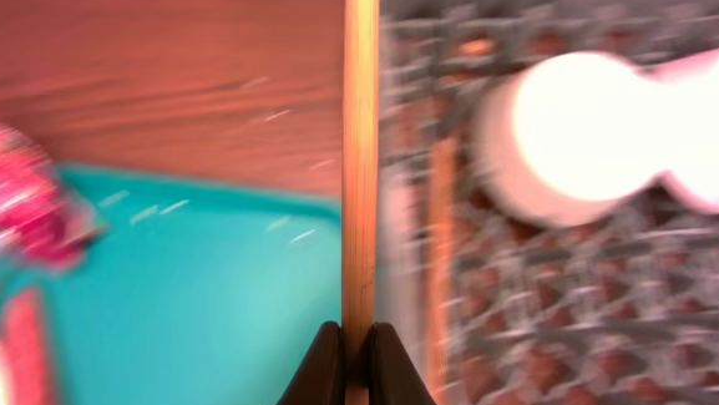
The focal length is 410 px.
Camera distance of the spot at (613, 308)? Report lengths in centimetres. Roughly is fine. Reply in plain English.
It's about 30 centimetres away.
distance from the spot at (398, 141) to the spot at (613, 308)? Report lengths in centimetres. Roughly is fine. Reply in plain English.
~21 centimetres
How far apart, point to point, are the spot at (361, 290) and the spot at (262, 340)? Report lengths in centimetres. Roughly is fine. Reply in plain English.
Around 23 centimetres.
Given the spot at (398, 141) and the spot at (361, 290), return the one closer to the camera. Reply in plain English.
Going with the spot at (361, 290).
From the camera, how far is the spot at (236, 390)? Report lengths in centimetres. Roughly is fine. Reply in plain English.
Maybe 28 centimetres.
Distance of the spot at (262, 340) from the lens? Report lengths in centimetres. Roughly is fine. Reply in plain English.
Maybe 29 centimetres.
